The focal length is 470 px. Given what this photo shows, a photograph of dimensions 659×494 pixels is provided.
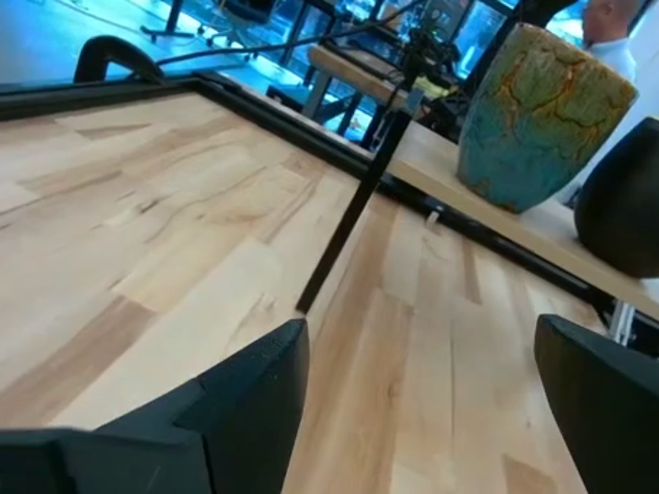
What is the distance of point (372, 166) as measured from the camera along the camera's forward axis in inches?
13.06

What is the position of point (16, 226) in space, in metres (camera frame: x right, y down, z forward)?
(-0.210, -0.014, 0.337)

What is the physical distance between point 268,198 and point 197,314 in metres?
0.235

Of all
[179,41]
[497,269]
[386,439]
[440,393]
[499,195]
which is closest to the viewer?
[386,439]

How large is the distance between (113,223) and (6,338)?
0.140 metres

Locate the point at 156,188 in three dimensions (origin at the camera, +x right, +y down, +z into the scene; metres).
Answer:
(-0.161, -0.055, 0.459)

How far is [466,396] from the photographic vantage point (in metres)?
0.387

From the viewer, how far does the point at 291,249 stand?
0.469 m

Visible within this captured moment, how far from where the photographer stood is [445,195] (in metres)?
0.332

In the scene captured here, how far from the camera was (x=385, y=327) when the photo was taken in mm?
424

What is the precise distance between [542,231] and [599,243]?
52mm

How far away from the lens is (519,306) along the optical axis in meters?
0.602

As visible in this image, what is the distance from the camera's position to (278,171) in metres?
0.630

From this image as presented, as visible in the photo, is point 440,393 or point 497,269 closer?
point 440,393

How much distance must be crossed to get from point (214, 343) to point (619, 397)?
28.1cm

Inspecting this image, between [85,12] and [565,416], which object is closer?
[565,416]

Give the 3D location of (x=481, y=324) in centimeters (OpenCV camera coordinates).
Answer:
(17.3, 8.8, 51.4)

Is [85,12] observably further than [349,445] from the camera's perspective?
Yes

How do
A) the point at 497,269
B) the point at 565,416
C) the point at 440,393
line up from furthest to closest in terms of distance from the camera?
the point at 497,269 > the point at 440,393 > the point at 565,416

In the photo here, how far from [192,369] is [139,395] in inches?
1.44

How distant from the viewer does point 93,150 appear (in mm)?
469

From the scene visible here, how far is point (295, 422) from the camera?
0.094 meters

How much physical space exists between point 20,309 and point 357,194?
0.719 feet
